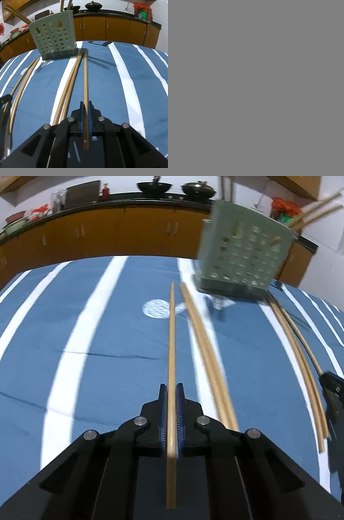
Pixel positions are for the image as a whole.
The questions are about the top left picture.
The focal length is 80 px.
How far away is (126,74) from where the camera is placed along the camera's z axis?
0.169 m

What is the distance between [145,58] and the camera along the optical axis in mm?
214

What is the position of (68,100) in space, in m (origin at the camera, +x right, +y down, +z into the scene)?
(-0.028, 0.029, 0.140)

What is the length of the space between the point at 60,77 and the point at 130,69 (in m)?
0.177

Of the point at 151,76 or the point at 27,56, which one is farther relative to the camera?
the point at 27,56

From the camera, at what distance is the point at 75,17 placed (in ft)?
2.986

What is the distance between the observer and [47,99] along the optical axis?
0.480 ft

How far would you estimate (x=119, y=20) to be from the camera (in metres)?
0.863

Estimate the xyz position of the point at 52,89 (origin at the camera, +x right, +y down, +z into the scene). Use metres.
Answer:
(-0.068, 0.011, 0.161)

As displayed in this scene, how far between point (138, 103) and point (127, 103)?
2.3 cm

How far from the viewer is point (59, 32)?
174 mm

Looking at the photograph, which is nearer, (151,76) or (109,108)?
(109,108)

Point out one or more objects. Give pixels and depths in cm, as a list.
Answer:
- holder (52,34): 17.7 cm

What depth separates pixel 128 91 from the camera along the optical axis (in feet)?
0.458

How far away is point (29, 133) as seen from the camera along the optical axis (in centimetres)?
9.9

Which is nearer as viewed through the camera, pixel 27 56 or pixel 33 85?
pixel 33 85

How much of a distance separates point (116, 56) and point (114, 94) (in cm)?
14.1

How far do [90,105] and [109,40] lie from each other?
1415 millimetres
